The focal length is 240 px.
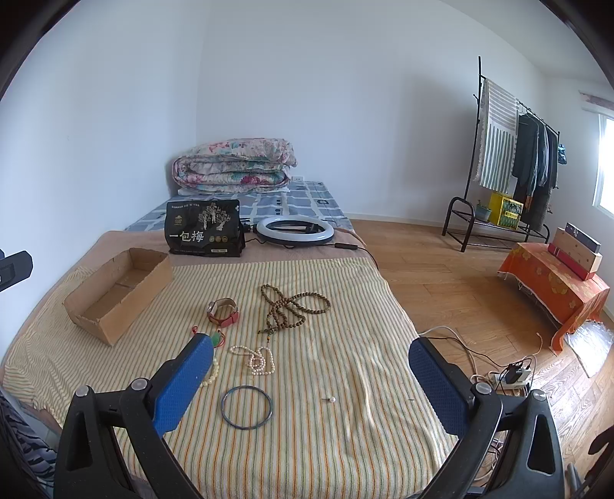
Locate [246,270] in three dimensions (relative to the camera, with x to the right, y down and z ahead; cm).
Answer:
(-15.1, 0.8, 55.9)

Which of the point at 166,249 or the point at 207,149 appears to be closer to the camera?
the point at 166,249

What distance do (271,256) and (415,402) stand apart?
49.6cm

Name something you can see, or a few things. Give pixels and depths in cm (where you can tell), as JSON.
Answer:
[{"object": "brown bead necklace", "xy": [294, 307]}, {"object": "red strap", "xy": [223, 312], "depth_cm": 42.8}, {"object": "dark round bangle", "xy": [248, 407]}]

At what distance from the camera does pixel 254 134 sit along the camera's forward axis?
1.557m

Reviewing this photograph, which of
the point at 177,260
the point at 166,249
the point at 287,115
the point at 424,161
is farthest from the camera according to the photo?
the point at 424,161

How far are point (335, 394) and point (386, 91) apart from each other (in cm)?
203.5

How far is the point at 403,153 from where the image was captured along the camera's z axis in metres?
1.702

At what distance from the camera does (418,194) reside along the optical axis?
1.891 m

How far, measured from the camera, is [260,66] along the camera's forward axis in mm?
1273

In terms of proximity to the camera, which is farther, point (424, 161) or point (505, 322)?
point (424, 161)

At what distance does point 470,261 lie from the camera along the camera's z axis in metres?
1.440

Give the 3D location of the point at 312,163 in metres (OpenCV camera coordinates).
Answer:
(0.028, -0.805, 1.717)

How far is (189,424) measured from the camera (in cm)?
22.9

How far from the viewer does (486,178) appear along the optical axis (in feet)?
4.588

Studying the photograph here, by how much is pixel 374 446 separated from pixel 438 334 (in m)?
0.768

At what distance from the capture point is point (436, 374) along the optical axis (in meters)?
0.074

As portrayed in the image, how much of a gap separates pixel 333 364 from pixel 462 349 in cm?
74.2
